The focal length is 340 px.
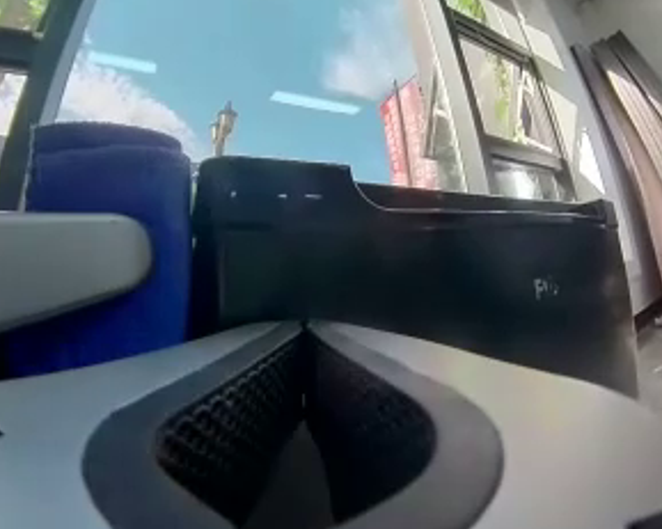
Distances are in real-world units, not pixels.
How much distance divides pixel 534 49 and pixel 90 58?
2.69 meters

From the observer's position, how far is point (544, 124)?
6.597ft

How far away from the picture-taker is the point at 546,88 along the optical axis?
1.97 m

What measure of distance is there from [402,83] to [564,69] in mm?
1333

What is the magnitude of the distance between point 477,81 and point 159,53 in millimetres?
1806

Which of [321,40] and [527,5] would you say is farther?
[527,5]

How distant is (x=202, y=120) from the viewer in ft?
3.19

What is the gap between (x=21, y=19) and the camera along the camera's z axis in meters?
0.63

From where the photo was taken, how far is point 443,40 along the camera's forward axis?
60.80 inches

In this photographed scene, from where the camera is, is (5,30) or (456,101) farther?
(456,101)

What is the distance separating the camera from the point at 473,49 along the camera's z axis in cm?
184.1

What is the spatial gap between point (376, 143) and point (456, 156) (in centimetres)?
46.0

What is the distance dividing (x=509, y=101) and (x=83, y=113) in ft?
7.83

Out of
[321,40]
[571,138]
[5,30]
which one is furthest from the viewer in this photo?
[571,138]

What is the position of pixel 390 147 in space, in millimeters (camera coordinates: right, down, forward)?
(263, -485, 1415)

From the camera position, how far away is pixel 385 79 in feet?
4.69

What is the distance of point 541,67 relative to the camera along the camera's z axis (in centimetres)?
196.2

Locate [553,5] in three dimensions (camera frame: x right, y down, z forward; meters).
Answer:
(1.776, -1.788, 1.906)

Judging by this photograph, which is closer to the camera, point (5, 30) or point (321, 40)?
point (5, 30)

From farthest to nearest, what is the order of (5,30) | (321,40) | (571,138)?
(571,138)
(321,40)
(5,30)

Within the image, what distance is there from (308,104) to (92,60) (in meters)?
0.77

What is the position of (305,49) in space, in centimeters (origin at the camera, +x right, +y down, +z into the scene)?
(-9.1, -85.4, 120.0)

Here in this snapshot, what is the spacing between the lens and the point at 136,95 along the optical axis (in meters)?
0.85
